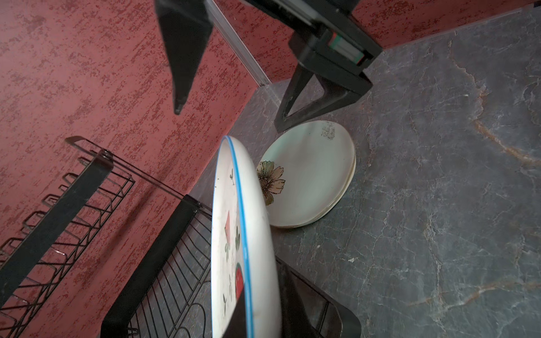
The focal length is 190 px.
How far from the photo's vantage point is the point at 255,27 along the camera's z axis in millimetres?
595

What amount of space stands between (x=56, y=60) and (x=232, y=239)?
0.580 meters

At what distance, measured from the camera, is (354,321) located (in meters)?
0.179

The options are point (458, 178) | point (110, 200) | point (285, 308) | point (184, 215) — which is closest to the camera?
point (285, 308)

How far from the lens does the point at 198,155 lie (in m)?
0.648

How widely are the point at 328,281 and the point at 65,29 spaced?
27.26 inches

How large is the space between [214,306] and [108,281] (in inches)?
21.59

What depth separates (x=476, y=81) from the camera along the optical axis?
0.249 m

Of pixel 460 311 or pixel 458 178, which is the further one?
pixel 458 178

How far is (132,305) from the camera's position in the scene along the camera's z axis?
399 millimetres

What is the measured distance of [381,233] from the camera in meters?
0.225

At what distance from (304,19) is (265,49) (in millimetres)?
637

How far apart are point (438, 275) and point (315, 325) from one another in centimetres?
19.4

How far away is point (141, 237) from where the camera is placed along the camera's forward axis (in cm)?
56.6

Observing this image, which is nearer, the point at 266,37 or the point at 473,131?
the point at 473,131

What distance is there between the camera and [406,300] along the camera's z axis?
18.3cm

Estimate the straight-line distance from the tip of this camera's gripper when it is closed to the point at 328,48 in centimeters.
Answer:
11.3

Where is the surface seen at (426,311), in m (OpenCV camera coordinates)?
(0.143, 0.122, 0.172)

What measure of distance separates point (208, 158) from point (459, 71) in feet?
2.087

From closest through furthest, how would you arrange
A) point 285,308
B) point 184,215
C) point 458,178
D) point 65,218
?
1. point 285,308
2. point 65,218
3. point 458,178
4. point 184,215

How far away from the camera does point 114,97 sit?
486mm

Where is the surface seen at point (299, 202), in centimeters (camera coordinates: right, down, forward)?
(4.9, 5.1, 29.9)

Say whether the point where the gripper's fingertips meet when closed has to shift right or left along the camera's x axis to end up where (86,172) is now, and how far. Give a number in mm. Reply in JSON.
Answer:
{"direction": "left", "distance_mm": 173}

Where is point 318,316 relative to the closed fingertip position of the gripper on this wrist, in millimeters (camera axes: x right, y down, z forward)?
(58, 108, 123)

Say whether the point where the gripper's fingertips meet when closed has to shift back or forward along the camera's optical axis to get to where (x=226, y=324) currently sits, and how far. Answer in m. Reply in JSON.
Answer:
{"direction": "back", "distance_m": 0.033}

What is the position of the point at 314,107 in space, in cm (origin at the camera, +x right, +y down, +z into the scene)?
(3.8, -4.6, 15.6)

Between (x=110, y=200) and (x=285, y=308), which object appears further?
(x=110, y=200)
